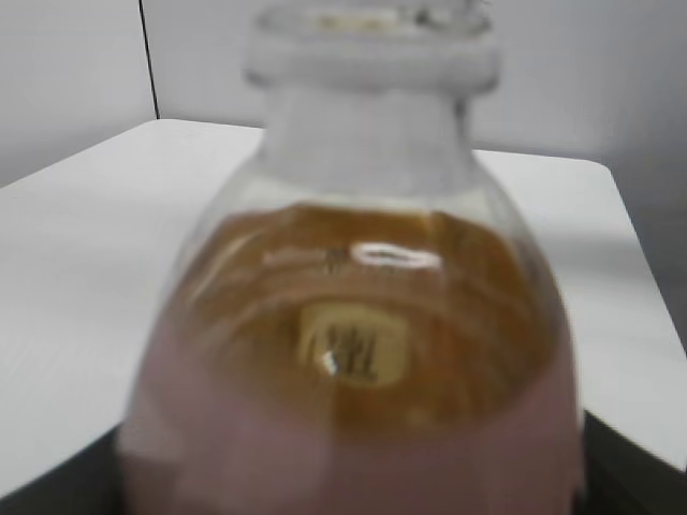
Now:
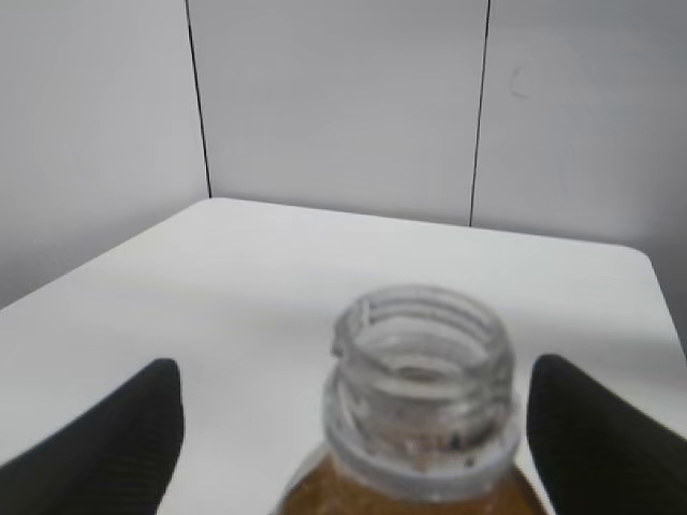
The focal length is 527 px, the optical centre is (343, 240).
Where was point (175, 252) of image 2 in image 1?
[120, 170]
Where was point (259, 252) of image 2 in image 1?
[212, 169]
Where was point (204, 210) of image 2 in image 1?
[147, 130]
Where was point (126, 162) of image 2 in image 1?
[61, 74]
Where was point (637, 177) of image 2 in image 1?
[601, 87]
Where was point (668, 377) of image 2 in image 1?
[629, 272]
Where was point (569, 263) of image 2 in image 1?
[532, 175]
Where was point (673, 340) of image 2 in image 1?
[634, 241]
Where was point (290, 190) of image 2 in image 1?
[245, 110]
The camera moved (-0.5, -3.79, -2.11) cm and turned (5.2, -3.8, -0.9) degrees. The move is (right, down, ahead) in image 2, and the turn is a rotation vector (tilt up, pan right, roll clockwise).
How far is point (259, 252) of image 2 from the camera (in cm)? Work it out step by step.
Same point in image 1: (212, 169)
Lens distortion: small
With the camera's turn undone = (212, 169) rotated by (-5.2, 3.8, 0.9) degrees = (250, 216)
Shift in y = 216 - 252 = -36 px
Pixels from centre = 216 - 240 = -24 px
Depth = (focal length × move down - pixels from centre × move ahead) / shift = (527 × (-3.79) - (-24) × (-2.11)) / (-36) = (-1997.33 - 50.64) / (-36) = -2047.97 / (-36) = 56.9 cm
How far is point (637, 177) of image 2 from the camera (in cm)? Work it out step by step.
Same point in image 1: (601, 87)
Lens distortion: small
With the camera's turn undone = (601, 87) rotated by (-5.2, 3.8, 0.9) degrees = (642, 138)
Shift in y = 138 - 177 = -39 px
Pixels from centre = 138 - 240 = -102 px
Depth = (focal length × move down - pixels from centre × move ahead) / shift = (527 × (-3.79) - (-102) × (-2.11)) / (-39) = (-1997.33 - 215.22) / (-39) = -2212.55 / (-39) = 56.7 cm
